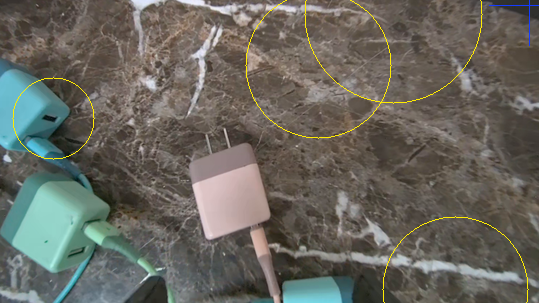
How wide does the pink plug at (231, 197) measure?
4.1 cm
